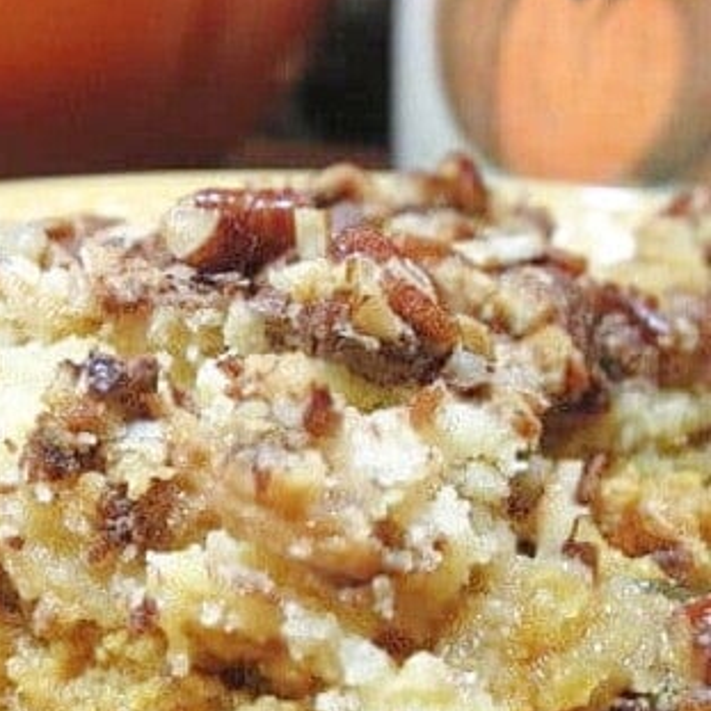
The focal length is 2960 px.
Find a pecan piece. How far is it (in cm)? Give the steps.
Position in the image: (234, 227)
Endpoints: (165, 238), (309, 204)
Span in the image = sqrt((309 - 165)^2 + (238 - 204)^2) = 148 px
True span ≈ 1.3 cm
Depth = focal length * true span / span in the image = 2960 * 1.3 / 148 = 26.0 cm
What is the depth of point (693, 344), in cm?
27.7
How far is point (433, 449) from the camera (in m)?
0.23
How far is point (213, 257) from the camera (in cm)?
25.8
